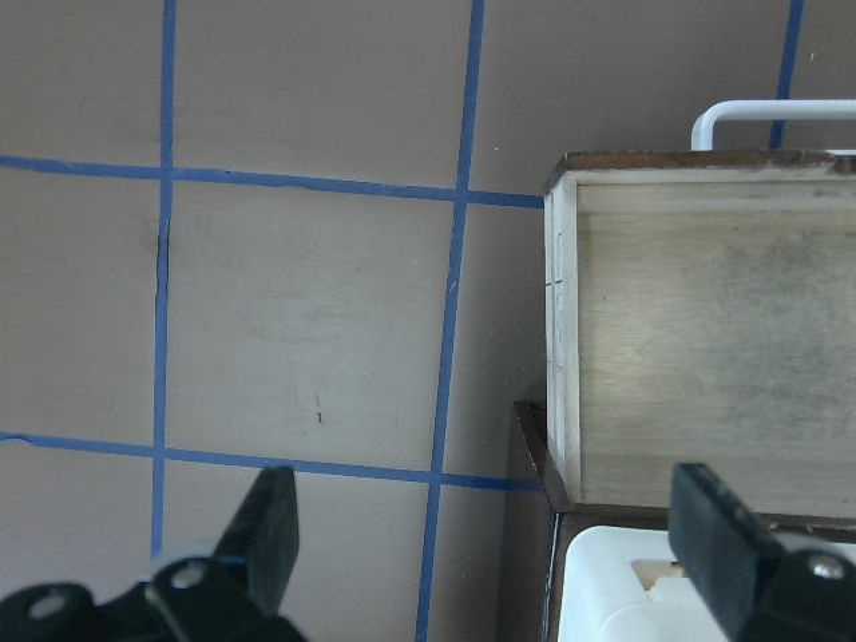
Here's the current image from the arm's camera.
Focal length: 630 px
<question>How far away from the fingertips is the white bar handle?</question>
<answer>My estimate: 29.0 cm.</answer>
